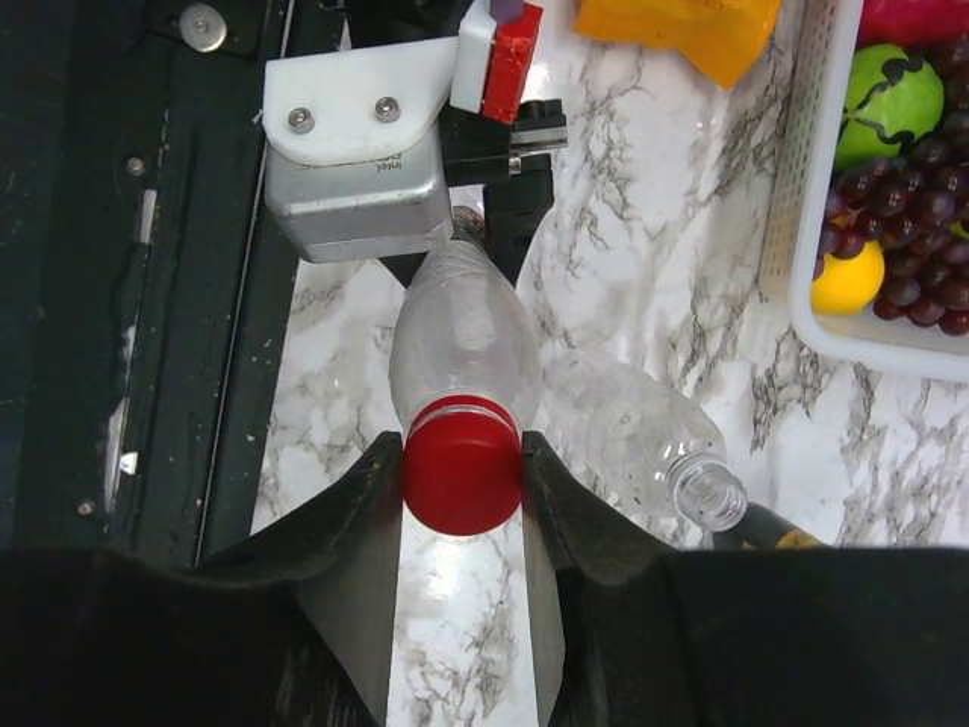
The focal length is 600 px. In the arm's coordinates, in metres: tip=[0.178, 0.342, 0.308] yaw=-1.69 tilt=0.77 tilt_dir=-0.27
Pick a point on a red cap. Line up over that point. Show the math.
Red cap: at (462, 453)
Going straight down, the gripper lands at: (464, 445)
Offset right in the picture ≈ -0.001 m
Offset up in the picture ≈ 0.000 m
Picture right, in the arm's axes = (cos(yaw), sin(yaw)) = (cos(-1.69), sin(-1.69)) = (-0.119, -0.993)
Picture up, in the arm's axes = (-sin(yaw), cos(yaw)) = (0.993, -0.119)
Move = offset right * picture right + offset up * picture up = -0.001 * (-0.119, -0.993) + 0.000 * (0.993, -0.119) = (0.000, 0.001) m
New position = tip + move = (0.178, 0.342) + (0.000, 0.001) = (0.178, 0.343) m
Length of the move = sqrt(0.000^2 + 0.001^2) = 0.001 m
Lined up to begin with (within 0.02 m)? 0.001 < 0.02, so yes
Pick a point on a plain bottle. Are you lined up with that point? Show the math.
Plain bottle: at (647, 439)
Going straight down, the gripper lands at: (464, 445)
Offset right in the picture ≈ 0.103 m
Offset up in the picture ≈ -0.033 m
Picture right, in the arm's axes = (cos(yaw), sin(yaw)) = (cos(-1.69), sin(-1.69)) = (-0.119, -0.993)
Picture up, in the arm's axes = (-sin(yaw), cos(yaw)) = (0.993, -0.119)
Move = offset right * picture right + offset up * picture up = 0.103 * (-0.119, -0.993) + (-0.033) * (0.993, -0.119) = (-0.045, -0.098) m
New position = tip + move = (0.178, 0.342) + (-0.045, -0.098) = (0.133, 0.244) m
Length of the move = sqrt((-0.045)^2 + (-0.098)^2) = 0.108 m
Lined up (within 0.02 m)? 0.108 >= 0.02, so no
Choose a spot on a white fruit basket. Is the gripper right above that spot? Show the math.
White fruit basket: at (900, 347)
Going straight down, the gripper lands at: (464, 445)
Offset right in the picture ≈ 0.298 m
Offset up in the picture ≈ 0.002 m
Picture right, in the arm's axes = (cos(yaw), sin(yaw)) = (cos(-1.69), sin(-1.69)) = (-0.119, -0.993)
Picture up, in the arm's axes = (-sin(yaw), cos(yaw)) = (0.993, -0.119)
Move = offset right * picture right + offset up * picture up = 0.298 * (-0.119, -0.993) + 0.002 * (0.993, -0.119) = (-0.033, -0.296) m
New position = tip + move = (0.178, 0.342) + (-0.033, -0.296) = (0.145, 0.046) m
Length of the move = sqrt((-0.033)^2 + (-0.296)^2) = 0.298 m
Lined up (within 0.02 m)? 0.298 >= 0.02, so no
